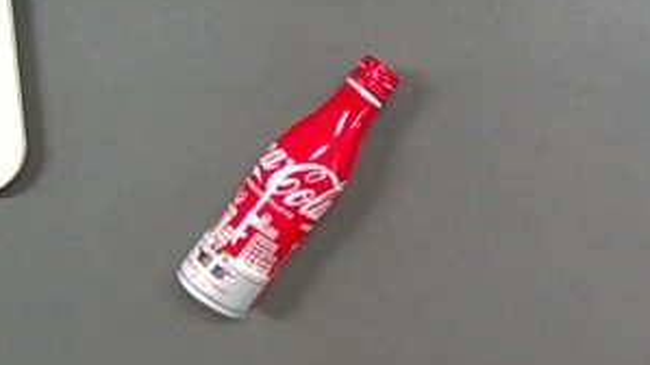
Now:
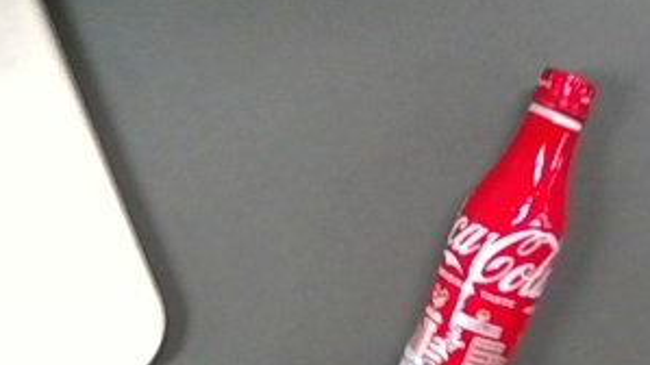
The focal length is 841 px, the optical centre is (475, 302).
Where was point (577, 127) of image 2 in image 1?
[377, 104]
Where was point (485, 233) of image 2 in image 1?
[285, 158]
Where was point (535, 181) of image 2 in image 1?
[335, 133]
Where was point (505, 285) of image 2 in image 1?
[289, 200]
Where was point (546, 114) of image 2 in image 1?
[357, 87]
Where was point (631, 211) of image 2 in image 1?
[408, 182]
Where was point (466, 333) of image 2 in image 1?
[250, 228]
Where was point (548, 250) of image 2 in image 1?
[330, 186]
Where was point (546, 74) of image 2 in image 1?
[365, 59]
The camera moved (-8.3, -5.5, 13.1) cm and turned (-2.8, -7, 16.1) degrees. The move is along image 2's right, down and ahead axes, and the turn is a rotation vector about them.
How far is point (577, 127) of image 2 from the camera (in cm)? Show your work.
Match in image 1: (377, 104)
Lens distortion: small
With the camera's turn undone = (377, 104) rotated by (2.8, 7, -16.1) degrees = (422, 84)
Disparity in x = 422 - 577 = -155 px
Pixels from centre = 422 - 475 = -53 px
Depth = (focal length * move right - pixels from centre * move ahead) / disparity = (841 * (-8.3) - (-53) * 13.1) / (-155) = (-6980.3 - (-694.3)) / (-155) = -6286 / (-155) = 40.6 cm
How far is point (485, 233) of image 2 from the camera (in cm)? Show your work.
Match in image 1: (285, 158)
Lens distortion: small
With the camera's turn undone = (285, 158) rotated by (2.8, 7, -16.1) degrees = (351, 163)
Disparity in x = 351 - 485 = -134 px
Pixels from centre = 351 - 475 = -124 px
Depth = (focal length * move right - pixels from centre * move ahead) / disparity = (841 * (-8.3) - (-124) * 13.1) / (-134) = (-6980.3 - (-1624.4)) / (-134) = -5355.9 / (-134) = 40.0 cm
